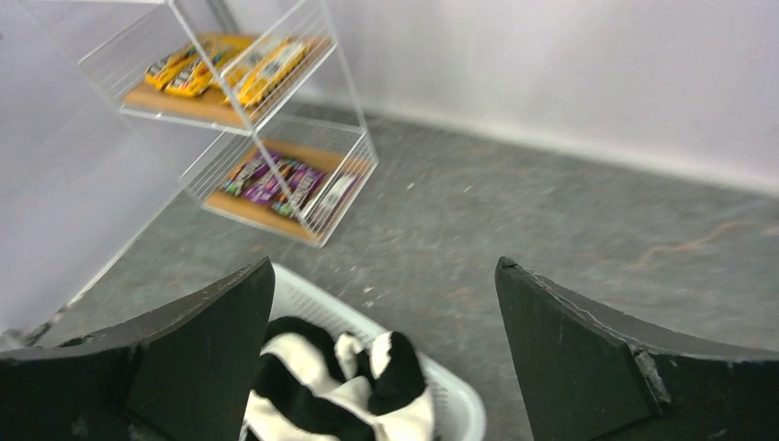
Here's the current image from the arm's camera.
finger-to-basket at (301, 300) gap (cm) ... 38.5
